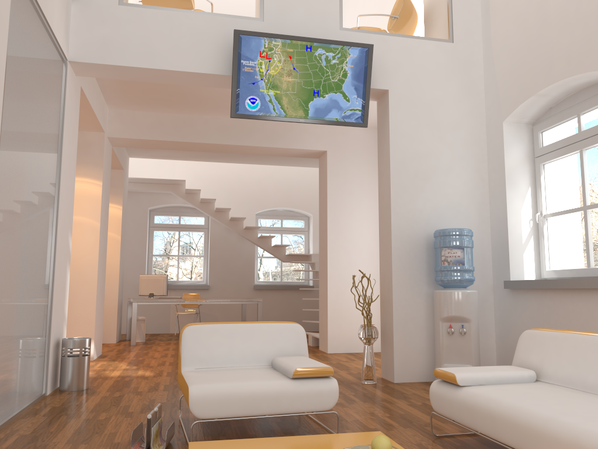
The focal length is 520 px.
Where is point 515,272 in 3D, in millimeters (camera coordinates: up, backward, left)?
(-474, -5157, -2155)

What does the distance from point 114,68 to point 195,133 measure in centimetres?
250

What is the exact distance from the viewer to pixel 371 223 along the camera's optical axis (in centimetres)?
783

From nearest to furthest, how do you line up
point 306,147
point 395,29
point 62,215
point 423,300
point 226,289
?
point 62,215 < point 423,300 < point 395,29 < point 306,147 < point 226,289

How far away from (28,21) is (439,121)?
3906mm

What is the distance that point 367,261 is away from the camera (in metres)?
7.74

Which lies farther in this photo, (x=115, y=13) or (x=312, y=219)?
(x=312, y=219)

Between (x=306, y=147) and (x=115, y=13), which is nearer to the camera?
(x=115, y=13)

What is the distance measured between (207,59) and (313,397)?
3.43 metres

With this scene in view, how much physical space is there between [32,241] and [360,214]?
4.88 metres

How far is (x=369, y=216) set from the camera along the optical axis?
7837 millimetres

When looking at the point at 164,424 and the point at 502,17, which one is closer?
the point at 164,424

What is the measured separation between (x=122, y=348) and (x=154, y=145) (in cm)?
313

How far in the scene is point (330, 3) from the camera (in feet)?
17.8

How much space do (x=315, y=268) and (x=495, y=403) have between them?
24.9ft

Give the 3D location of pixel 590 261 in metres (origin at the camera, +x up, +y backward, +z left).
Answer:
(-0.32, -4.57, -2.57)

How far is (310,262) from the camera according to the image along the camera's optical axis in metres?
10.2

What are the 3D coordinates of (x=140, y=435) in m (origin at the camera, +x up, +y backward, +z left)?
(-1.23, -3.02, 0.93)

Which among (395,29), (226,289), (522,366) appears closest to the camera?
(522,366)

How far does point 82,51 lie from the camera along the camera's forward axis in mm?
4825

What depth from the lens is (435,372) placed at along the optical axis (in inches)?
125

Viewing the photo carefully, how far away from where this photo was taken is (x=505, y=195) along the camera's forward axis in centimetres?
526

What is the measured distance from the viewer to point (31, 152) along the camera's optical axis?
383 centimetres
